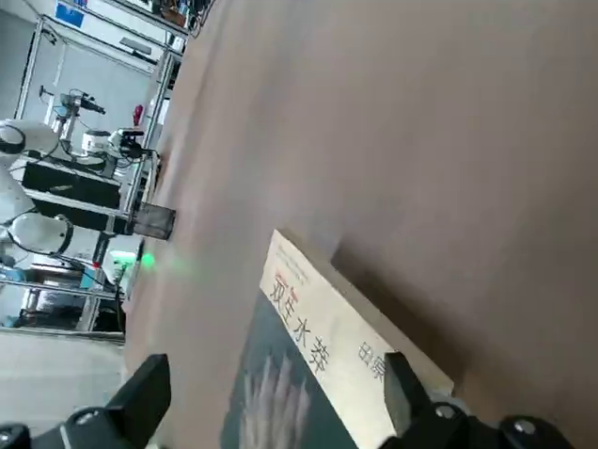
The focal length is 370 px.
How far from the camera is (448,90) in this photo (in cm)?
20.6

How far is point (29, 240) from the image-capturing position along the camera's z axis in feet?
3.834

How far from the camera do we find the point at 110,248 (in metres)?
1.310

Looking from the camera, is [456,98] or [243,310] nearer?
[456,98]

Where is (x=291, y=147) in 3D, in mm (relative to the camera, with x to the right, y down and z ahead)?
(-7, -80, 379)

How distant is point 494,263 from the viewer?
158 mm

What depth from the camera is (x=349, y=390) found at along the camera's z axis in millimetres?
164

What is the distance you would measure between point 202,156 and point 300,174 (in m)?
0.496

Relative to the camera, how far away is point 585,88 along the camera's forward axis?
0.143 m

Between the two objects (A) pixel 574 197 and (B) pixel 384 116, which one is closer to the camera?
(A) pixel 574 197

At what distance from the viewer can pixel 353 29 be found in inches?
12.87

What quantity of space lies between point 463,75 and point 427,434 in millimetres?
184

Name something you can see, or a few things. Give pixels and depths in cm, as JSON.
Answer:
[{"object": "dark-grey paperback", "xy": [299, 376], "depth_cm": 23.8}]

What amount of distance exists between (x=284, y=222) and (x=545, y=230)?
23.6cm

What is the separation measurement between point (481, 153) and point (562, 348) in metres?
0.093

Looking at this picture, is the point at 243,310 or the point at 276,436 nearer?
the point at 276,436

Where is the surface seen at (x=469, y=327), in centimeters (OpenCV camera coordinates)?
(7.6, 4.6, 16.0)

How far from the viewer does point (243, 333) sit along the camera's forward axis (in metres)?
0.370
